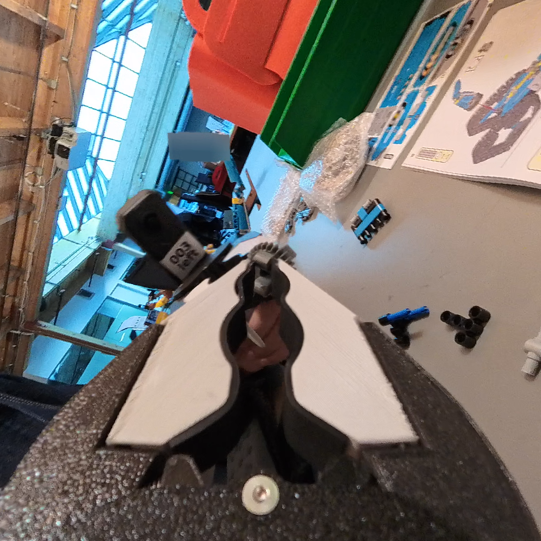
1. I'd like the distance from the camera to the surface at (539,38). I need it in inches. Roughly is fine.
Depth: 9 inches.
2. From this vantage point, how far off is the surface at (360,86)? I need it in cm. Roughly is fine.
The depth is 46 centimetres.
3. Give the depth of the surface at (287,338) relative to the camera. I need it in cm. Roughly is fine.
Close to 10 centimetres.
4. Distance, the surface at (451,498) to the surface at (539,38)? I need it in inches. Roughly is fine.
My estimate is 12 inches.
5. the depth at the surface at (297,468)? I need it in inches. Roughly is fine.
Depth: 10 inches.
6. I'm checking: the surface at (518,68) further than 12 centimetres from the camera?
Yes
